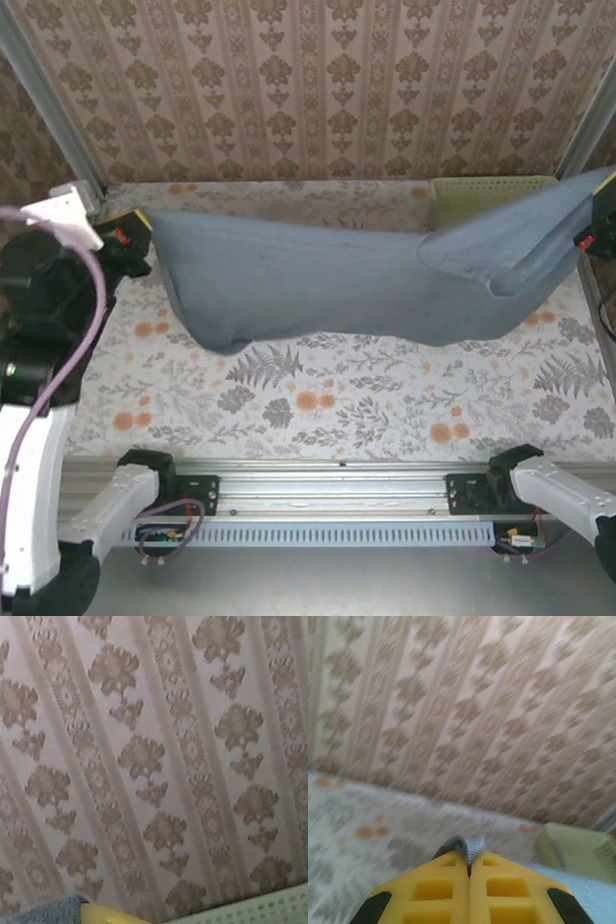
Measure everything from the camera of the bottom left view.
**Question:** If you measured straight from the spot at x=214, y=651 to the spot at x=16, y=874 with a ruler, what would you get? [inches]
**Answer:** 17.7

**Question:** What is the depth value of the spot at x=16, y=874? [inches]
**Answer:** 31.2

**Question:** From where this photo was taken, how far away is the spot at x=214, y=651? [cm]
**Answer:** 67.5

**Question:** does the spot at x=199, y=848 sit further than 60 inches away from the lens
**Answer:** Nope.

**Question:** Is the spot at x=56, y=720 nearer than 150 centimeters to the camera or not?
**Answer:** Yep.

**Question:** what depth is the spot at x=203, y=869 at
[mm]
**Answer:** 843

